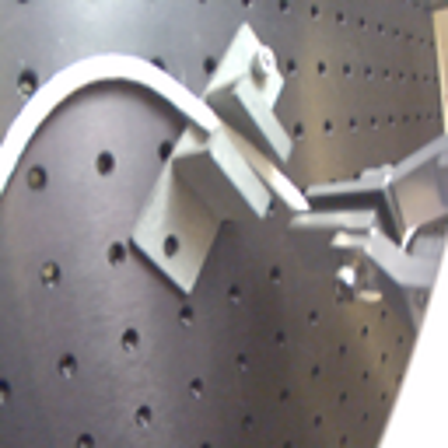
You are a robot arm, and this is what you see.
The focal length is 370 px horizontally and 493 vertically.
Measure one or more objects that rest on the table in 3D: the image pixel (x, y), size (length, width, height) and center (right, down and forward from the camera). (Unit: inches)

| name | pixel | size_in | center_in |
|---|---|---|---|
| metal angle bracket | [215, 180] | [3.5, 1.2, 1.1] | [0.2, -0.9, 5.5] |

